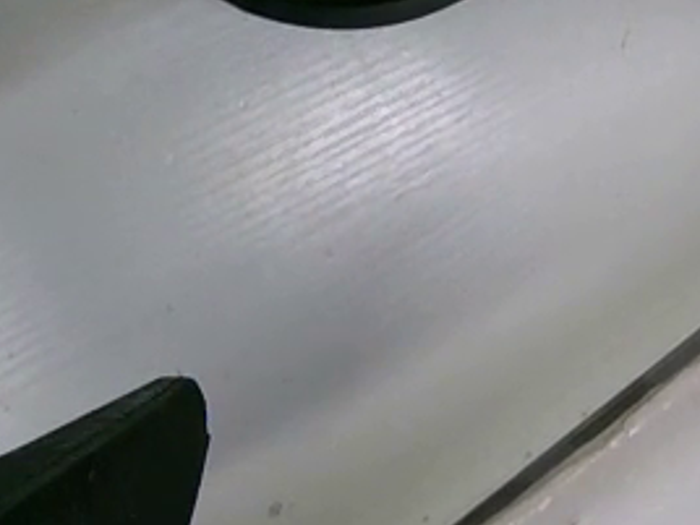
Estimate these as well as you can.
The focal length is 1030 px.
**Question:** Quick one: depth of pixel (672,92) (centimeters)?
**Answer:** 30.3 centimeters

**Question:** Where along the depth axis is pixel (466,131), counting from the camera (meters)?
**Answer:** 0.270 meters

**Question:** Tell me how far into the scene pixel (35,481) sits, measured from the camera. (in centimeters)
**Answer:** 10.5 centimeters

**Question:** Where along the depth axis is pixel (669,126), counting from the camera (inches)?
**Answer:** 12.1 inches

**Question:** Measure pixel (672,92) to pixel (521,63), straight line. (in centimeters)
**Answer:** 6.1 centimeters

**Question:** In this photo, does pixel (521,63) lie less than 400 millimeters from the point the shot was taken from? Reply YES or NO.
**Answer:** YES

